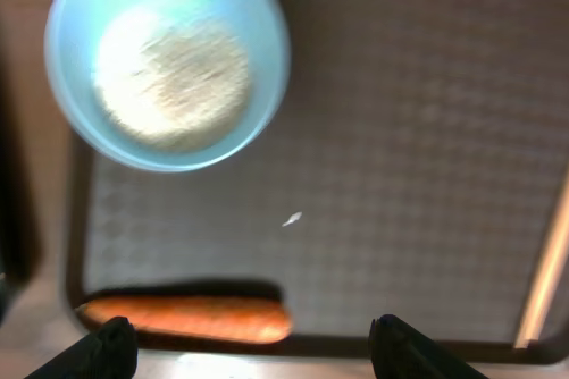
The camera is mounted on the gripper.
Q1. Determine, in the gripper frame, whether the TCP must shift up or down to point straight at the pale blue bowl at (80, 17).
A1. up

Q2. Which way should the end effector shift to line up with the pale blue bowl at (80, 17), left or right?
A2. left

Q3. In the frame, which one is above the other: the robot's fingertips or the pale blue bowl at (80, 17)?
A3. the pale blue bowl at (80, 17)

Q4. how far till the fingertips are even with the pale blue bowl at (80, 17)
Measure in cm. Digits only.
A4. 14.5

